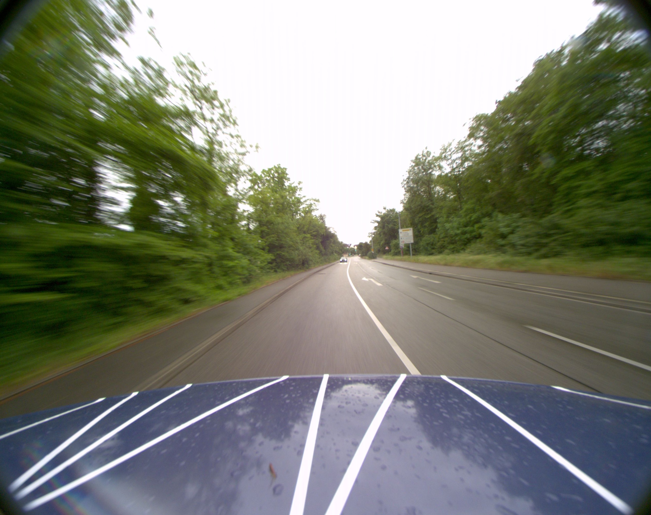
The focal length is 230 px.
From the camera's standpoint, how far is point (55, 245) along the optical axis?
3875 millimetres

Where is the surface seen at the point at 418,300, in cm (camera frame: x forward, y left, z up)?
(824, -330, -145)

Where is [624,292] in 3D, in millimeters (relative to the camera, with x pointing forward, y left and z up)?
(6789, -8845, -954)

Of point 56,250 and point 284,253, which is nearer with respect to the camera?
point 56,250

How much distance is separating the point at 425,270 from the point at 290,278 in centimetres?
1104

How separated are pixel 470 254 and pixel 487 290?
12.9 meters

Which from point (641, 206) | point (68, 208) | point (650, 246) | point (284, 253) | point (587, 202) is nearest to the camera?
point (68, 208)

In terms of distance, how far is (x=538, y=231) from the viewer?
42.0 feet

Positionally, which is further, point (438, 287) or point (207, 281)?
point (438, 287)

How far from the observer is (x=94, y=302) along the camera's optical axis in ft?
15.6

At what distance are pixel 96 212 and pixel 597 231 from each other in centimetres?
1926

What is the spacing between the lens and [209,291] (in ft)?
29.0

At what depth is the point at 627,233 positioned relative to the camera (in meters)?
8.79

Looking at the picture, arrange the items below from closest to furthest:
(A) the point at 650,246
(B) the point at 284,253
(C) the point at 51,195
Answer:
(C) the point at 51,195, (A) the point at 650,246, (B) the point at 284,253

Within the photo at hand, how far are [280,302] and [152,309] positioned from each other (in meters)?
3.97

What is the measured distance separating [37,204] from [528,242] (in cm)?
2047

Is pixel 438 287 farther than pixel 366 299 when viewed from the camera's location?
Yes

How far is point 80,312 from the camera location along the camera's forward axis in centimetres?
428

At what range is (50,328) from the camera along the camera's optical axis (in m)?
3.75

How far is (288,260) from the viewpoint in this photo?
72.6ft

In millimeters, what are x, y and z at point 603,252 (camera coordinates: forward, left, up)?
(9929, -12037, 312)

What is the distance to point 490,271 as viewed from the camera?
1403 centimetres

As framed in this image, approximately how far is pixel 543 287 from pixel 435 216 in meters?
27.1
